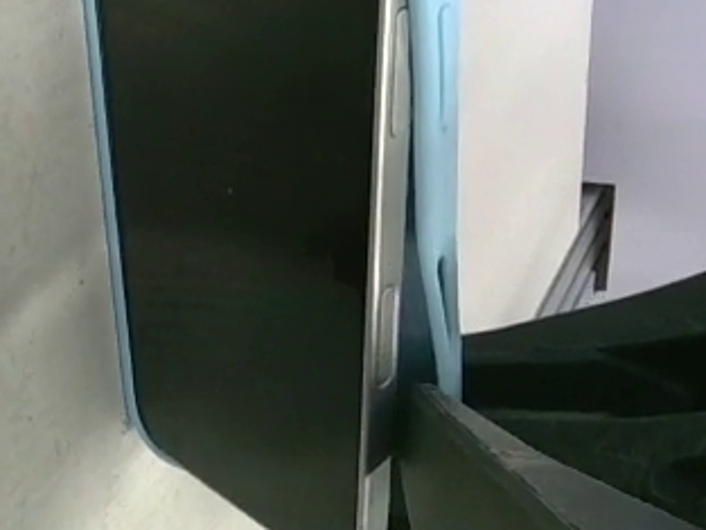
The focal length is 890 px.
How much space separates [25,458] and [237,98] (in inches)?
3.36

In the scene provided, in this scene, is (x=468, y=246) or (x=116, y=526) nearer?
(x=116, y=526)

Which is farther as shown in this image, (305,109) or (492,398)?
(492,398)

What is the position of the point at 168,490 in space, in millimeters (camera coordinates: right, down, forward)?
(-47, 58, 222)

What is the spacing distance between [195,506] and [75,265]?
89 millimetres

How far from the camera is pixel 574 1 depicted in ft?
1.678

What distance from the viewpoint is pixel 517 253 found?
1.625ft

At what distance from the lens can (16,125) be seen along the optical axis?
155 millimetres

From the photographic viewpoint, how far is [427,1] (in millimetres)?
127

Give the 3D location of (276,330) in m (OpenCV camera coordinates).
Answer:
(-0.014, 0.011, 0.155)

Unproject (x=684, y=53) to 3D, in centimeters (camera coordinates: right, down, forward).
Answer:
(20.6, -13.3, 60.1)

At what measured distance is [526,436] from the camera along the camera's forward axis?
149mm

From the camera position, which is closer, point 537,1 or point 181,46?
point 181,46

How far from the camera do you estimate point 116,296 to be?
7.43 inches

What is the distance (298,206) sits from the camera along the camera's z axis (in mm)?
145

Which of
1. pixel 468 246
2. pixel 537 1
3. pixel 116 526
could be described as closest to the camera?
pixel 116 526

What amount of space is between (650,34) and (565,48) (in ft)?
0.399

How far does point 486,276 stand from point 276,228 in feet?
1.015

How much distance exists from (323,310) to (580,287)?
54.8 centimetres

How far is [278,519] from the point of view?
17.0 cm

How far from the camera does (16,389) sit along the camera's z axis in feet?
0.543

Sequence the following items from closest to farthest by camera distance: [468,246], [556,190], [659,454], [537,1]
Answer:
1. [659,454]
2. [468,246]
3. [537,1]
4. [556,190]

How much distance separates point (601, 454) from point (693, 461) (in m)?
0.013
